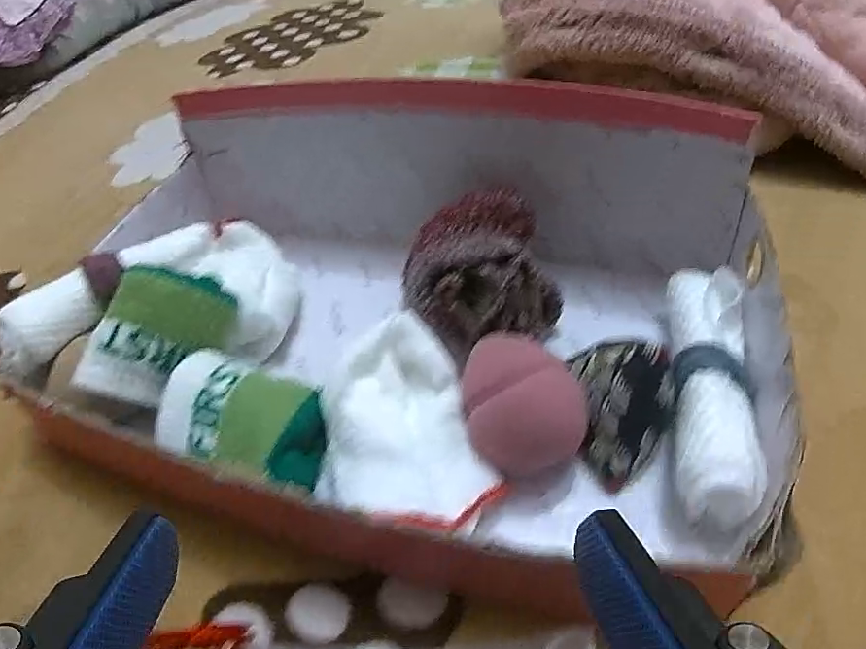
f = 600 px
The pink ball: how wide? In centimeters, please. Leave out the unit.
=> 3.8
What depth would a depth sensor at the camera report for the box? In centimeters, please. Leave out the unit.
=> 22.2
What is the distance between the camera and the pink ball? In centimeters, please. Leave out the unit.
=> 17.5
